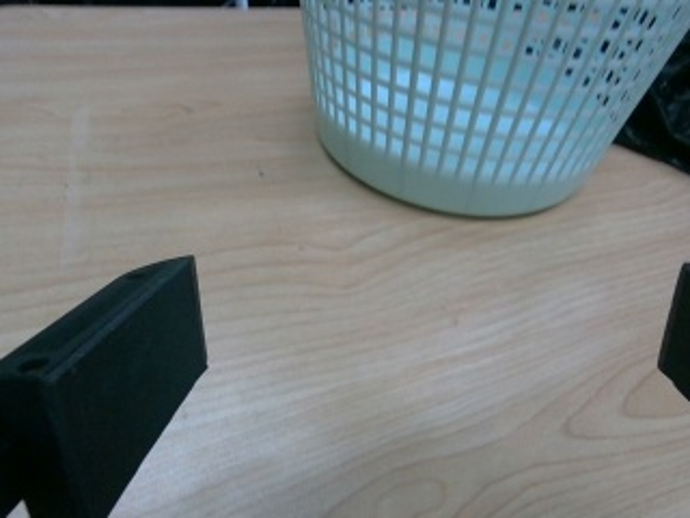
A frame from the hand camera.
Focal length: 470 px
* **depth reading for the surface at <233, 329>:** 20.0 cm
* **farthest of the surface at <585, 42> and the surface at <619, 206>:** The surface at <619, 206>
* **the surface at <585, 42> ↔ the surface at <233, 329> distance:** 18.8 cm
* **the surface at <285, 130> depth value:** 31.2 cm
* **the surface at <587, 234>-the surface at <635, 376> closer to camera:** The surface at <635, 376>
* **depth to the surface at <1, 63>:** 35.8 cm
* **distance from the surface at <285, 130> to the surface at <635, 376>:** 24.4 cm
